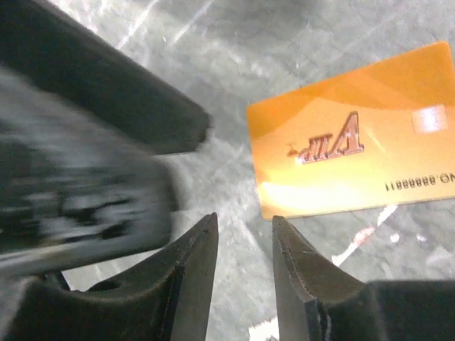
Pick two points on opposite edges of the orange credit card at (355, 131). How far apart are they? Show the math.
Physical size ≈ 5.3 cm
Edges: (344, 74), (371, 206)
Size in the image = √((371 - 344)² + (206 - 74)²) = 135 px
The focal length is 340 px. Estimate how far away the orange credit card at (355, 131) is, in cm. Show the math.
Depth = focal length · physical size / size in the image = 340 · 5.3 / 135 = 13.3 cm
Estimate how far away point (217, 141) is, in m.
0.172
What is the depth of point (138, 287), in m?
0.073
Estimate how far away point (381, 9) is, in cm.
12.9
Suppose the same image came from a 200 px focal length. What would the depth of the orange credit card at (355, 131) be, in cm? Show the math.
Depth = focal length · physical size / size in the image = 200 · 5.3 / 135 = 7.9 cm
